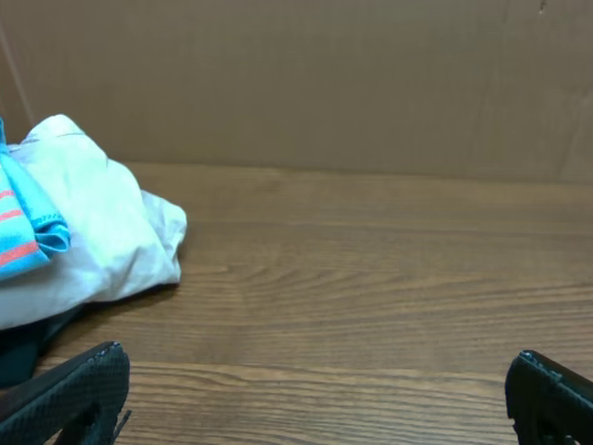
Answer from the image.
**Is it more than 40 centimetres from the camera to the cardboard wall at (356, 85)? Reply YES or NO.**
YES.

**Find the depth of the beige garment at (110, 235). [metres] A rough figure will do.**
0.33 metres.

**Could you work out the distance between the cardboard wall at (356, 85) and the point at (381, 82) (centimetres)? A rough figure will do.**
3 centimetres.

